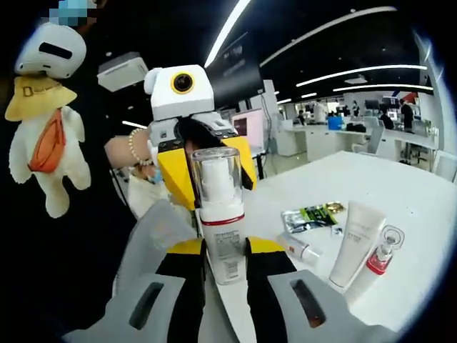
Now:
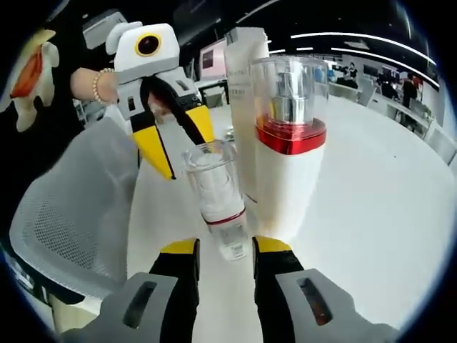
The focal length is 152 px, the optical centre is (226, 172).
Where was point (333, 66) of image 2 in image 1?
[337, 108]
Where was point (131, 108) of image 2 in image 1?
moved
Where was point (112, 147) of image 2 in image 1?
[172, 234]
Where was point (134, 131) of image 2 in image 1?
moved
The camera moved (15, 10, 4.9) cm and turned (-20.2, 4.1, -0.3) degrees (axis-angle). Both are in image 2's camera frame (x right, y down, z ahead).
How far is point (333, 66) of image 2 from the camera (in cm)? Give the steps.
Match in image 1: (337, 108)
Lens distortion: too large to triangulate
Depth ≈ 303.2 cm
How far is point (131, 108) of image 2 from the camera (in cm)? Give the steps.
Match in image 1: it moved, so can't triangulate
Depth ≈ 12.3 cm
